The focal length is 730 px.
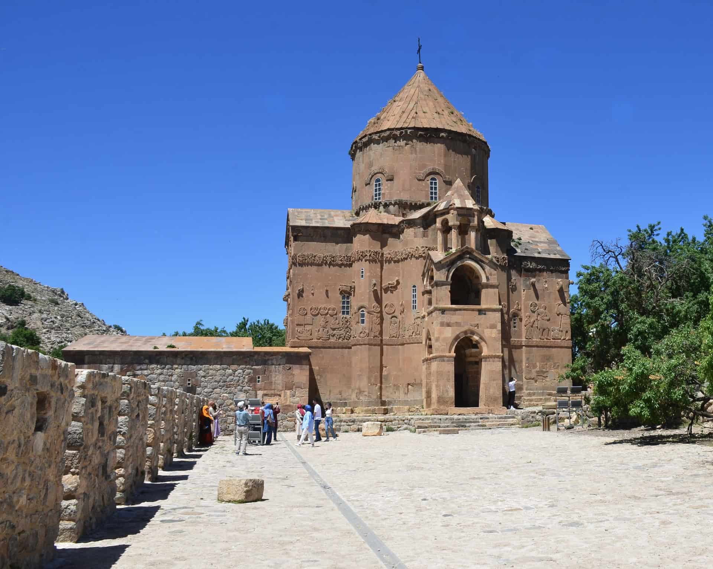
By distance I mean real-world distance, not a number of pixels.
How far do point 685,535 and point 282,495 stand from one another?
239 inches

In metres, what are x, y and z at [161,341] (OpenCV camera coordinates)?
(-8.44, 2.45, 31.70)

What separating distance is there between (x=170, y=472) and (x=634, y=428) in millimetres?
13862

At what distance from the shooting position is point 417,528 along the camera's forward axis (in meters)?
8.71

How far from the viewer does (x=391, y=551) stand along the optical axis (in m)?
7.46

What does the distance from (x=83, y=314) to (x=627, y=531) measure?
77528 millimetres

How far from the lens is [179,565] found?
271 inches

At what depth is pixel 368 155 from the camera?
3781 centimetres

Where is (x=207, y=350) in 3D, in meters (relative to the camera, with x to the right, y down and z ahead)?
(-6.00, 2.64, 29.52)

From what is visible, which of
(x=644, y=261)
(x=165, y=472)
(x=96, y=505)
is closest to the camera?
(x=96, y=505)

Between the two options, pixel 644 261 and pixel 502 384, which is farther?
pixel 502 384

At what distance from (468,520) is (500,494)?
7.23 ft

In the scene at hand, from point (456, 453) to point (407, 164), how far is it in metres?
21.1

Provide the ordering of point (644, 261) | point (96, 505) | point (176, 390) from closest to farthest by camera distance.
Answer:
point (96, 505) < point (176, 390) < point (644, 261)

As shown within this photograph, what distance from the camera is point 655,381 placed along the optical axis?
16.4 metres

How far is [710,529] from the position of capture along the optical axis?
7914 mm

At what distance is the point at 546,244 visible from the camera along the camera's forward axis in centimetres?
3916

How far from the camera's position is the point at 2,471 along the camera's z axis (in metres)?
5.67

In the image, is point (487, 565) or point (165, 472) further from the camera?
point (165, 472)

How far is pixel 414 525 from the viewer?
8898 millimetres

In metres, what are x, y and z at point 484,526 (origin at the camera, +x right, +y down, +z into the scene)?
(1.52, 2.87, 8.70)

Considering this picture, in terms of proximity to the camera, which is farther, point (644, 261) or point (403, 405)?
point (403, 405)

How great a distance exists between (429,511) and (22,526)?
17.7ft
